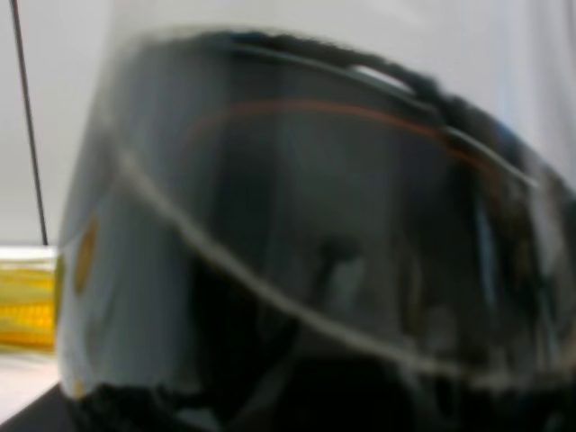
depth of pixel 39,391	29.9 centimeters
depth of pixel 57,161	33.7 centimeters
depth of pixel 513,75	36.7 centimeters
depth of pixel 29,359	31.3 centimeters
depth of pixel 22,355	31.5 centimeters
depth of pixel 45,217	36.3 centimeters
